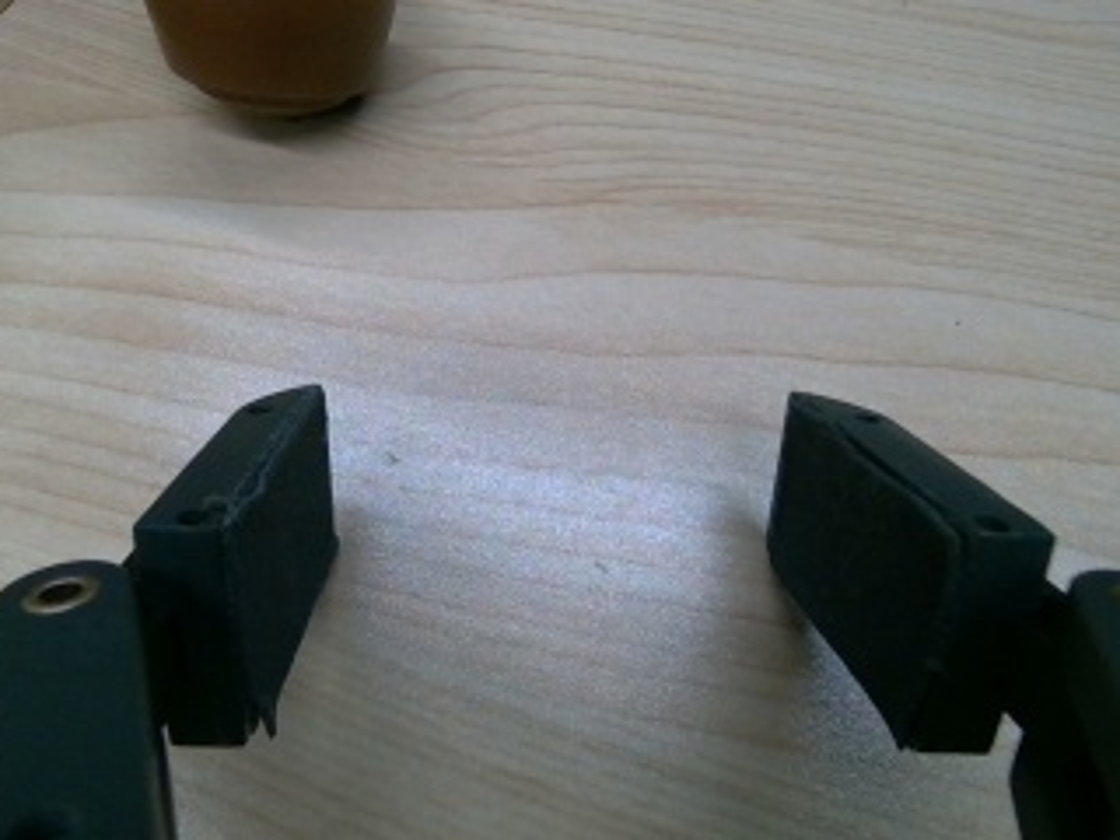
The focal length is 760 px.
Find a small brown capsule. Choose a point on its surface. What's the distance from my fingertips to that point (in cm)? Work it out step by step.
Where the fingertips would meet: pixel (552, 463), depth ~ 11.2 cm
Small brown capsule: pixel (278, 57), depth ~ 12.4 cm
Ahead = object depth - fingertip depth = 12.4 - 11.2 = 1.2 cm
Right of the fingertips ~ -4.4 cm
Down from the fingertips ~ -6.6 cm
Total distance = sqrt(ahead**2 + right**2 + down**2) = sqrt(1.2**2 + (-4.4)**2 + (-6.6)**2) = 8.0 cm
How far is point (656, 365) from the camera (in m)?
0.12
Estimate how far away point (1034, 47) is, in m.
0.16
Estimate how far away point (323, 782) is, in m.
0.09
